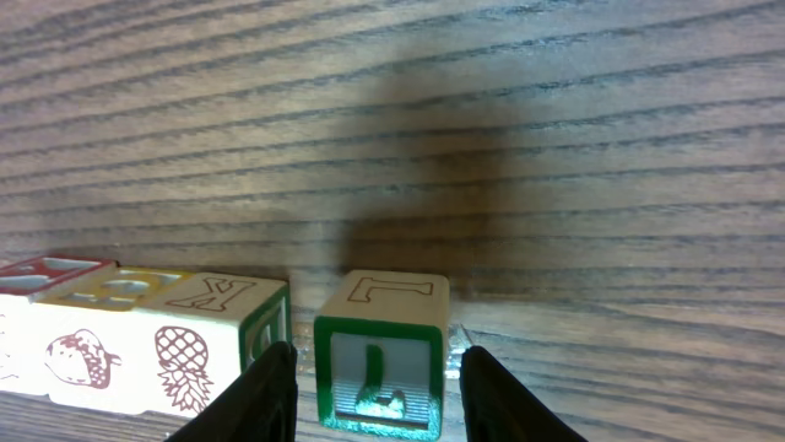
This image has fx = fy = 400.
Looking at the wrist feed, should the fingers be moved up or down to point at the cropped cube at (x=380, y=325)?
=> up
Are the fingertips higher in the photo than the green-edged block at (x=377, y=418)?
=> yes
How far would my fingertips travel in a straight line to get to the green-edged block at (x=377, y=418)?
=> about 0.5 inches
